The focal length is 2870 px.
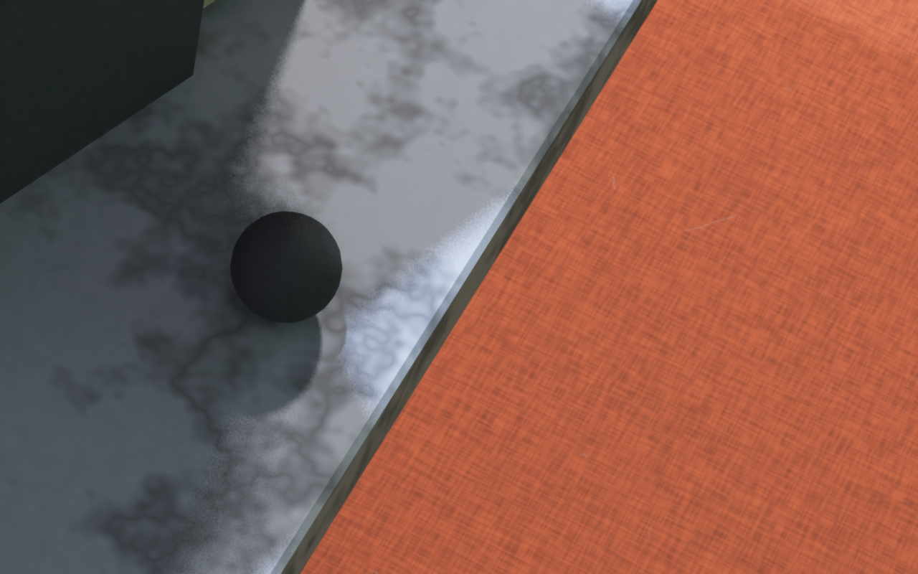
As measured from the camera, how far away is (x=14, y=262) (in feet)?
2.653

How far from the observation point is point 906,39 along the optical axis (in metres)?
1.841

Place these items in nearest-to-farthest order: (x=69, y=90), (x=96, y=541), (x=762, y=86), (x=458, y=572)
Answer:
(x=96, y=541) → (x=69, y=90) → (x=458, y=572) → (x=762, y=86)

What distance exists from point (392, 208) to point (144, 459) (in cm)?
11.8

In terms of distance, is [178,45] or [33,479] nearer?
[33,479]

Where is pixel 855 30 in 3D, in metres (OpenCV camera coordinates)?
(0.254, -0.164, 1.838)

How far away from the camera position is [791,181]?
5.738 feet

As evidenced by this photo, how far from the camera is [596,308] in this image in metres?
1.662

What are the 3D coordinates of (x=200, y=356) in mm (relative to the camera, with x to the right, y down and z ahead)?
(-72, 20, 800)

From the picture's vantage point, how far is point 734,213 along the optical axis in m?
1.725

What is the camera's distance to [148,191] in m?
0.833

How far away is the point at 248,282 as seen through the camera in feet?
2.602

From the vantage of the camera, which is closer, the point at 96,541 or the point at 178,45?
the point at 96,541

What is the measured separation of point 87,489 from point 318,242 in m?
0.094

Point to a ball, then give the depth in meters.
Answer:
(286,267), 0.789 meters

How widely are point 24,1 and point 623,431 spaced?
2.929 feet

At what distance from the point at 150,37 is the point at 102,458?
0.424 feet

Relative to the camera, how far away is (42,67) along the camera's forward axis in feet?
2.587
